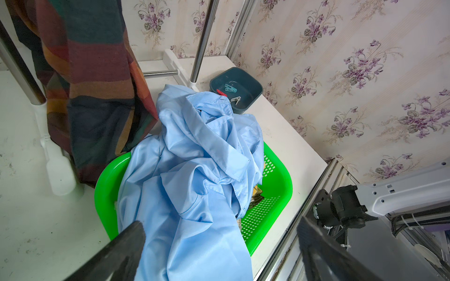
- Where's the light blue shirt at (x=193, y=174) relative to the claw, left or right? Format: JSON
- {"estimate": "left"}
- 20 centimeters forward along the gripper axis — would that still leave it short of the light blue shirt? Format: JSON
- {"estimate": false}
